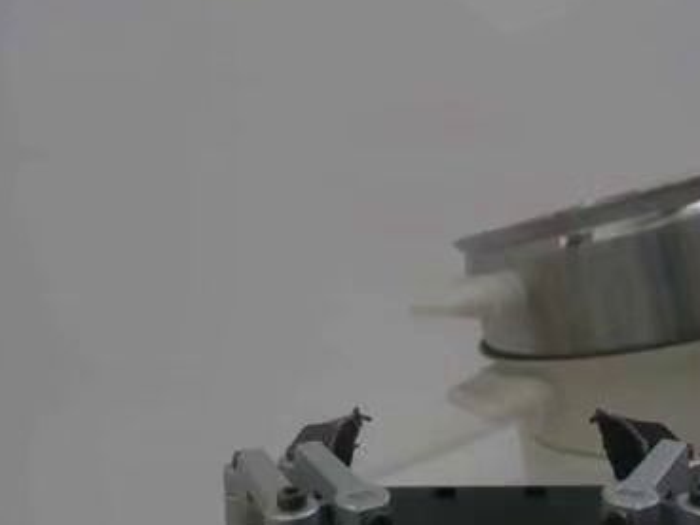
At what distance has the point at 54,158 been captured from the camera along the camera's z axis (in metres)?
0.594

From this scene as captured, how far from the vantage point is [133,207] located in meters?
0.606

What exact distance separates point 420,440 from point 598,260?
419 mm

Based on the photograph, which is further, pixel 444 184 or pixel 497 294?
pixel 444 184

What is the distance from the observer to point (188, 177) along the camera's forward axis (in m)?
0.616

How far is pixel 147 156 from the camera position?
61.0cm

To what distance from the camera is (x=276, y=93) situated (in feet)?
2.090

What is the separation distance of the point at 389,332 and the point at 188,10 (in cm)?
36.3

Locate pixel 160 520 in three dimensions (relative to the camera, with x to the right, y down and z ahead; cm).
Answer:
(-17.3, 24.0, 60.1)

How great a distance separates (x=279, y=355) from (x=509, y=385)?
334 mm

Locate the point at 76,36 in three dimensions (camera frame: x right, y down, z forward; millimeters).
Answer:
(-237, -198, 601)

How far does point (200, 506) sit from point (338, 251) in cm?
27.8

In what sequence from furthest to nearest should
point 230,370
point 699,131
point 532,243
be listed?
point 699,131 > point 230,370 > point 532,243

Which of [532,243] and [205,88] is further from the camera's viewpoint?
[205,88]

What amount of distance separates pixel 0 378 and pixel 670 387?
54.5 centimetres

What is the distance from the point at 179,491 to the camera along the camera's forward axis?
60.6 cm

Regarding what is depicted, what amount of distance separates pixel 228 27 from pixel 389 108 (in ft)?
0.566

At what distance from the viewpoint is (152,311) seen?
60.7 centimetres

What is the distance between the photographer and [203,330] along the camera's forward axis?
24.21 inches

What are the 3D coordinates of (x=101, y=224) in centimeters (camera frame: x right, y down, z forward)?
(-21.9, -3.3, 60.0)

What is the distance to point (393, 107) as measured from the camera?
666 mm

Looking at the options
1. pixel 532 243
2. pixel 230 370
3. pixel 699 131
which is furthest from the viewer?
pixel 699 131

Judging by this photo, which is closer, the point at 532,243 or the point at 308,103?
the point at 532,243
